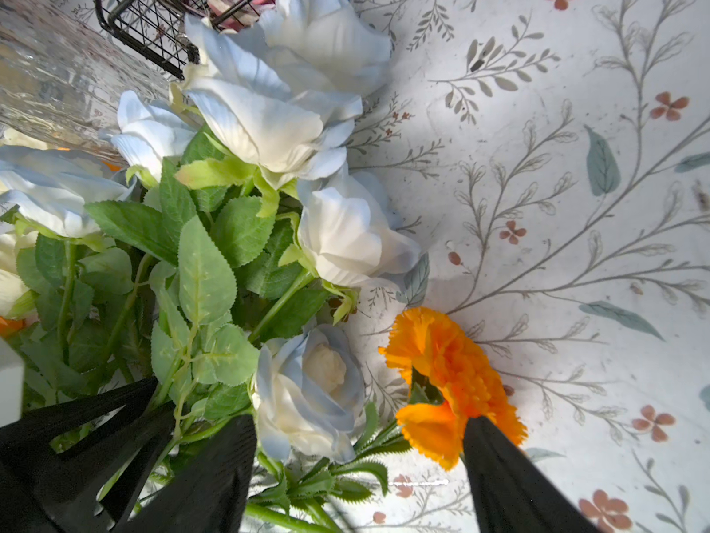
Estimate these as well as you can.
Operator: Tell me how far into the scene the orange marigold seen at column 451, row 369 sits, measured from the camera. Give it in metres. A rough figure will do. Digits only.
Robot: 0.13
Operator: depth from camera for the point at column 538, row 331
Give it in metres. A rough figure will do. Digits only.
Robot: 0.16
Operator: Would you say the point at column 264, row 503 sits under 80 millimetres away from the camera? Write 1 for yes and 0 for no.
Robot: 0
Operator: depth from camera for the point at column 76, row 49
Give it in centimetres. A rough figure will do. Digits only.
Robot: 18
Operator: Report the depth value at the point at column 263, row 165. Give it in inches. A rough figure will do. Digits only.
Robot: 5
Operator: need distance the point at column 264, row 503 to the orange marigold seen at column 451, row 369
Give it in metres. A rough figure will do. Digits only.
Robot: 0.15
